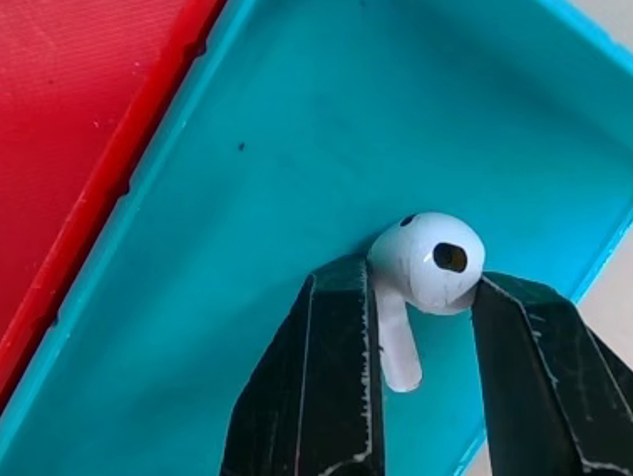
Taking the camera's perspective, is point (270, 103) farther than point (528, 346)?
Yes

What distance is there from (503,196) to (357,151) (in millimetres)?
28

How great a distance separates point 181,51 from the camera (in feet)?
0.24

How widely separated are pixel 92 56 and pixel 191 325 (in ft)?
0.14

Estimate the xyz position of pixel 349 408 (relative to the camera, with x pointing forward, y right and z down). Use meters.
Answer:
(0.065, 0.003, 0.017)

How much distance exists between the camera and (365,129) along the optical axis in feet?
0.35

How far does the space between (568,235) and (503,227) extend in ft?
0.05

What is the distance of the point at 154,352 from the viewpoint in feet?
0.35

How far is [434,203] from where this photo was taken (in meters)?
0.11

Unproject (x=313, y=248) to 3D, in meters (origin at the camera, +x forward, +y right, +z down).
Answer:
(0.110, 0.000, 0.002)

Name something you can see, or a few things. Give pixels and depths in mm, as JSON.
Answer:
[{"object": "earbud", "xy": [424, 265], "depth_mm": 93}, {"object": "teal tray", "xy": [268, 180], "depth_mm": 105}]

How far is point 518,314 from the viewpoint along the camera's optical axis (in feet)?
0.25

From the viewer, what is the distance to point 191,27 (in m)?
0.07

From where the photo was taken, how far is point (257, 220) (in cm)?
10.6

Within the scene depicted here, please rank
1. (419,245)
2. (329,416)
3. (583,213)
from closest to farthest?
1. (329,416)
2. (419,245)
3. (583,213)

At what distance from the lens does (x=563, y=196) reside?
0.12 metres

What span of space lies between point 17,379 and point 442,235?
0.189ft

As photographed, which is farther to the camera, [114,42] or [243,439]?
[114,42]
